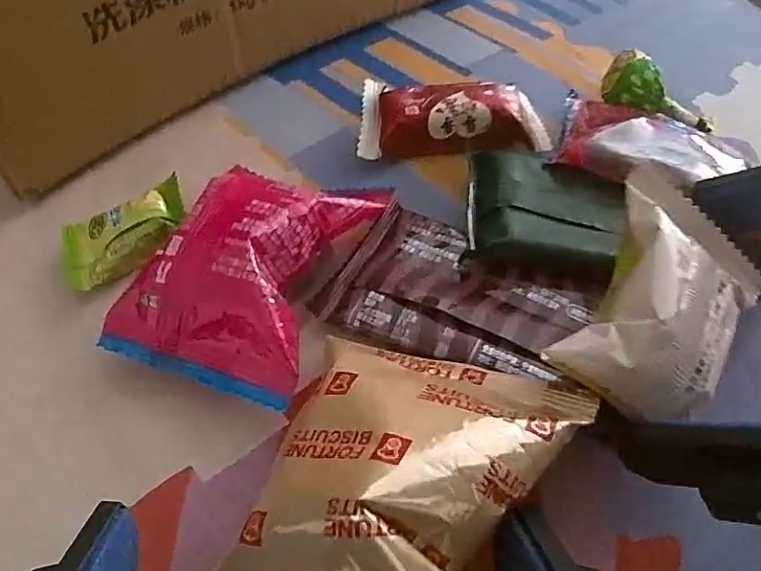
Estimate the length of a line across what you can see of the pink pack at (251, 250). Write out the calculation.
True size: about 5.5 cm
Edge pixels: (189, 375), (285, 183)
Apparent size = sqrt((285 - 189)^2 + (375 - 183)^2) = 215 px
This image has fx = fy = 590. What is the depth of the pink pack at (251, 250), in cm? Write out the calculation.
Distance from the camera = focal length * true size / apparent size = 590 * 5.5 / 215 = 15.1 cm
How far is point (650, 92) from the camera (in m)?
0.169
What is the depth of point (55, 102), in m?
0.175
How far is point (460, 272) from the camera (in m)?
0.150
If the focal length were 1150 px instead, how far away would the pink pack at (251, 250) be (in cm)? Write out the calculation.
Distance from the camera = focal length * true size / apparent size = 1150 * 5.5 / 215 = 29.4 cm
